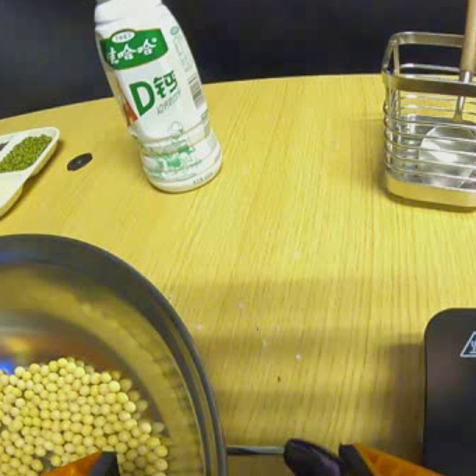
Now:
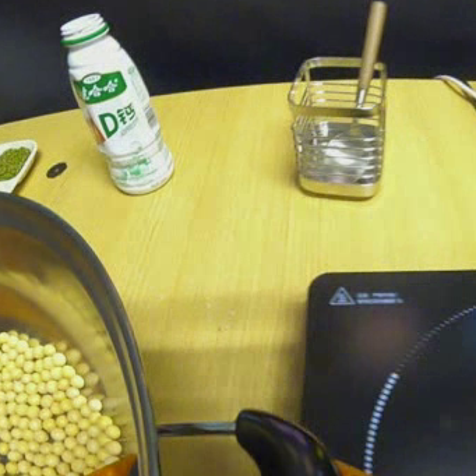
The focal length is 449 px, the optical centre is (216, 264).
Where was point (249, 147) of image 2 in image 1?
[316, 140]
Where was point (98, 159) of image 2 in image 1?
[129, 148]
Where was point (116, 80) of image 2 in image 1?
[154, 39]
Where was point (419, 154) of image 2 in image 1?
out of view
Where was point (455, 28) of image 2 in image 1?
out of view
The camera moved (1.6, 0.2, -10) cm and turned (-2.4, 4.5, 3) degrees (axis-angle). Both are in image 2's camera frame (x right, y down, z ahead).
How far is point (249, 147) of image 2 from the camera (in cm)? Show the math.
Match in image 1: (316, 140)
Lens distortion: too large to triangulate
Depth by eye ≈ 47.4 cm
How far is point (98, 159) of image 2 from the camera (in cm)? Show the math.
Match in image 1: (129, 148)
Lens distortion: too large to triangulate
Depth by eye ≈ 52.5 cm
